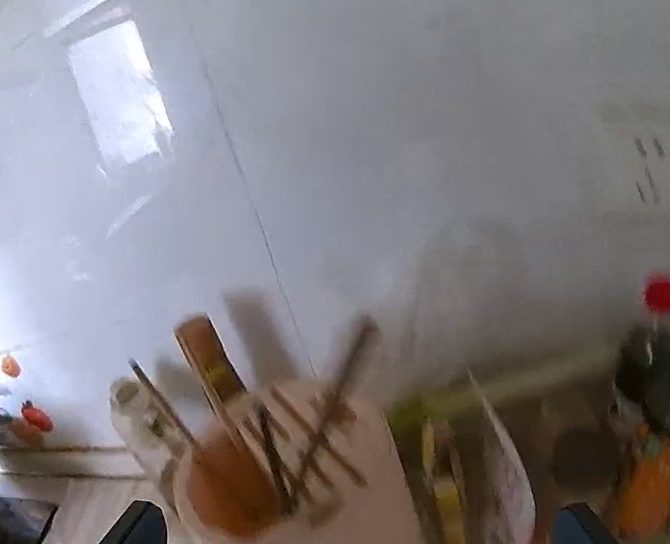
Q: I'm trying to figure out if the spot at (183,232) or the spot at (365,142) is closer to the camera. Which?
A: the spot at (365,142)
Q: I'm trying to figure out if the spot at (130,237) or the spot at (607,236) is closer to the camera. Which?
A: the spot at (607,236)
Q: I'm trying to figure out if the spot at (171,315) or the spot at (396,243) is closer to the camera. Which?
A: the spot at (396,243)
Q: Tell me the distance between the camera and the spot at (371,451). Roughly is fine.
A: roughly 27 centimeters
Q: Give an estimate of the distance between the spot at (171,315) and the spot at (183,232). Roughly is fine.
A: roughly 10 centimeters
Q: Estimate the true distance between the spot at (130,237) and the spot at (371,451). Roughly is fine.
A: roughly 30 centimeters
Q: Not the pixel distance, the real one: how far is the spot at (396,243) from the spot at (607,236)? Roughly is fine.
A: roughly 18 centimeters
